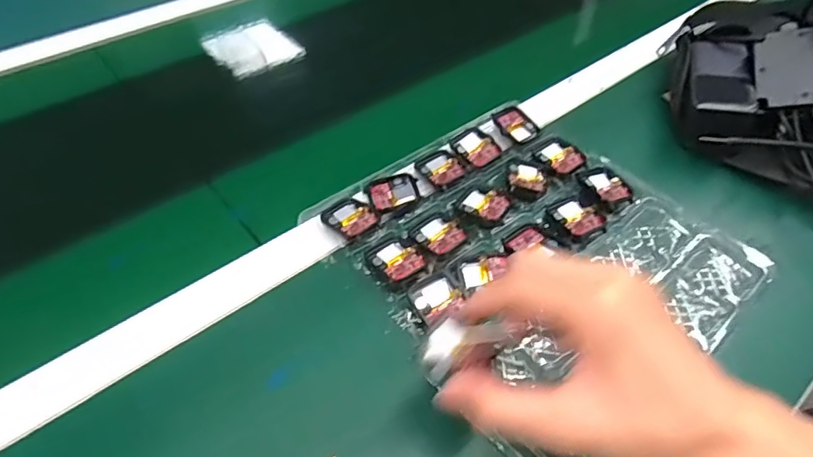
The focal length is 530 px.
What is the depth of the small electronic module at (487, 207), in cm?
44.7
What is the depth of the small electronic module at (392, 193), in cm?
45.6
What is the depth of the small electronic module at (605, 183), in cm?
46.6
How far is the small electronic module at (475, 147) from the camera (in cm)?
49.7
